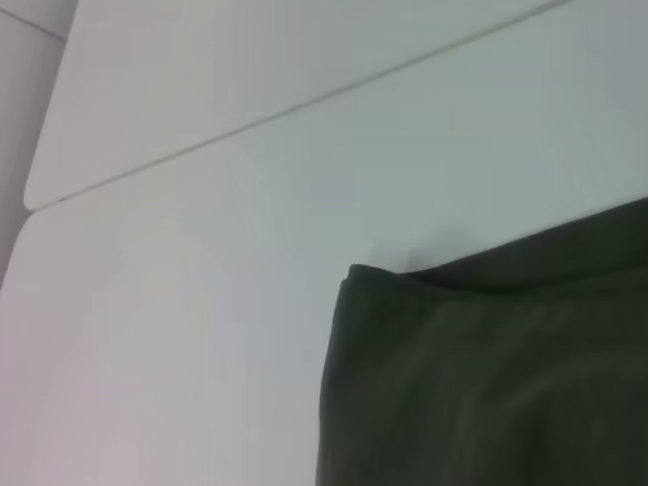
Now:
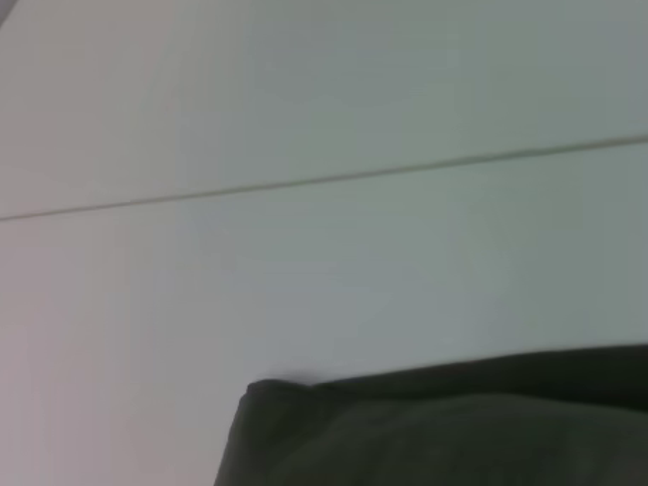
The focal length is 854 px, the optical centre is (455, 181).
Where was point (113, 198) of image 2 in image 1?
[223, 128]
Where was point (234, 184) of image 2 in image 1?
[331, 87]
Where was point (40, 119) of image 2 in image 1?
[139, 71]
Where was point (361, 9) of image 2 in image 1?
out of view
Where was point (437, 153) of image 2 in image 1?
[527, 3]
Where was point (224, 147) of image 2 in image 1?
[313, 53]
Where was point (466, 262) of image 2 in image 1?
[580, 106]
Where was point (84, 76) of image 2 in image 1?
[168, 20]
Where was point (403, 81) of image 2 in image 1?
out of view
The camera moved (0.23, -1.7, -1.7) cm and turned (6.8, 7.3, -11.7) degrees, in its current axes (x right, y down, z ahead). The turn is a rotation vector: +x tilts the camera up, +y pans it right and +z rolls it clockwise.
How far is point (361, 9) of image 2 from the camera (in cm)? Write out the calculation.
Same point in image 1: out of view, so can't triangulate
Depth by eye ≈ 51.8 cm
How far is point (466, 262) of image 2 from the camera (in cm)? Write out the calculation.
Same point in image 1: (580, 106)
Lens distortion: small
With the camera's turn undone = (580, 106) rotated by (-6.8, -7.3, 11.7) degrees = (473, 223)
Shift in y = 223 - 262 = -39 px
Pixels from centre = 223 - 181 = 42 px
Depth = (focal length · move down - pixels from centre · move ahead) / shift = (854 · (-1.7) - 42 · (-1.7)) / (-39) = (-1451.8 - (-71.4)) / (-39) = -1380.4 / (-39) = 35.4 cm
